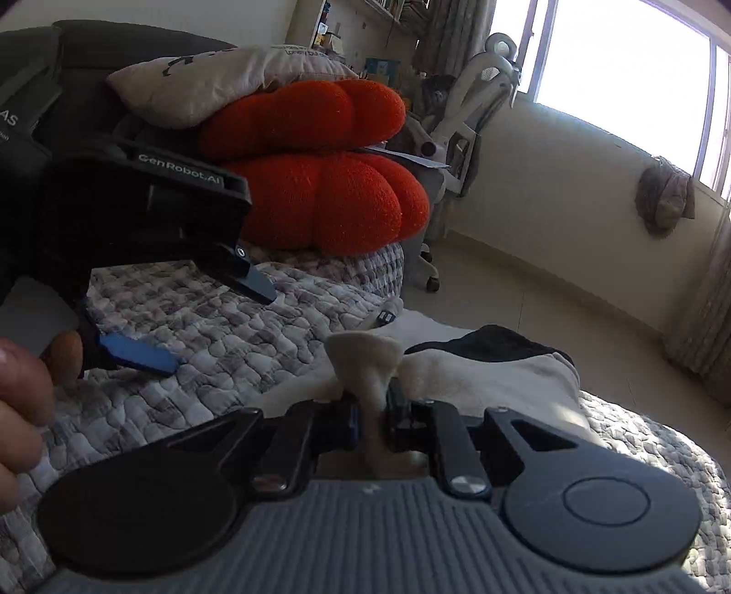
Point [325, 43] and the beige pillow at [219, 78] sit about 99 cm from each other.
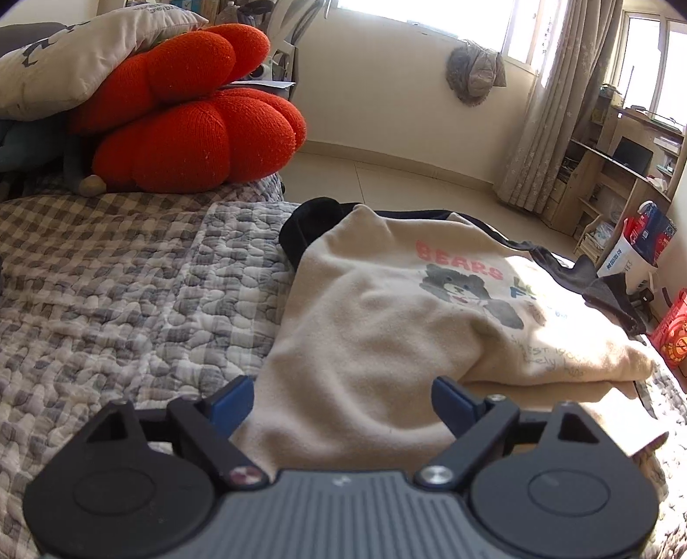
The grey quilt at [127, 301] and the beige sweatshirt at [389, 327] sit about 20 cm from each other.
